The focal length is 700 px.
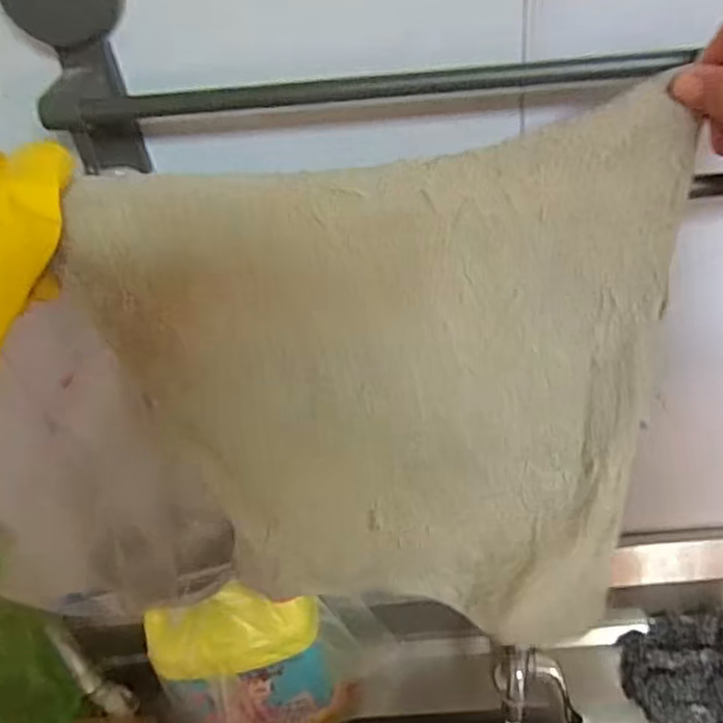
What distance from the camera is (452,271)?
0.351 metres

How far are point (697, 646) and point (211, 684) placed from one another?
1.624 ft

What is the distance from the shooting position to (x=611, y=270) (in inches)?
13.65

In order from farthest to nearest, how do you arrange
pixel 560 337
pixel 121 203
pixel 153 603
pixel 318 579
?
pixel 153 603
pixel 318 579
pixel 560 337
pixel 121 203

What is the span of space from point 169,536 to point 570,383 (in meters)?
0.324

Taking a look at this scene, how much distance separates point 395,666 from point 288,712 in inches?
5.22

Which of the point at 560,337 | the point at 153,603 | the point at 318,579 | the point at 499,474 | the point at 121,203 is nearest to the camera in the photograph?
the point at 121,203

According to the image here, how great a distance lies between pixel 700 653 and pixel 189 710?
0.512 metres

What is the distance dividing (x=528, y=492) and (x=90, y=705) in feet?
1.927

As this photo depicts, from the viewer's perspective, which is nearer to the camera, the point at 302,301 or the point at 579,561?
the point at 302,301

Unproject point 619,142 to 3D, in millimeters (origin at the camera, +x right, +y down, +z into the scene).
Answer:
(127, -107, 329)

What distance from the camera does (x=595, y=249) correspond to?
341 millimetres

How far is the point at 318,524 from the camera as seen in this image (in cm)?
46.1

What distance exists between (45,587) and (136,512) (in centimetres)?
16.1

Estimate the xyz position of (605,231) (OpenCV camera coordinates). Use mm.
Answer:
(121, -64, 334)

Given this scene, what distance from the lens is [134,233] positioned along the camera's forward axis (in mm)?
332

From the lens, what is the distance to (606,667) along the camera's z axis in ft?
2.727

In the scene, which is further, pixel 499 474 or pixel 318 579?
pixel 318 579

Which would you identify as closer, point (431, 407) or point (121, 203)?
point (121, 203)

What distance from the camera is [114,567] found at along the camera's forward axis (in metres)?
0.574

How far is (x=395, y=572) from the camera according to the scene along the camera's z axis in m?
0.516

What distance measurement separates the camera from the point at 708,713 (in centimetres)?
67.7

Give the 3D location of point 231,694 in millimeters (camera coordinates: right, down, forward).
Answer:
(-106, 275, 598)
